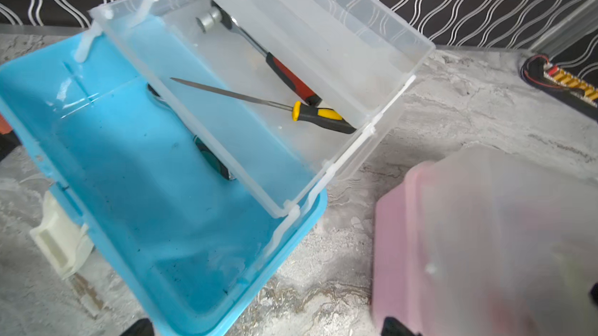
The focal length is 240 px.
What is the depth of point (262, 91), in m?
0.235
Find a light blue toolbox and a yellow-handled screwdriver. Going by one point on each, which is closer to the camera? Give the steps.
Light blue toolbox: at (139, 175), depth ≈ 25.2 cm
Yellow-handled screwdriver: at (321, 117), depth ≈ 21.8 cm
Depths: 21.8 < 25.2
Answer: yellow-handled screwdriver
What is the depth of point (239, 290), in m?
0.187
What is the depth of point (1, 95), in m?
0.192
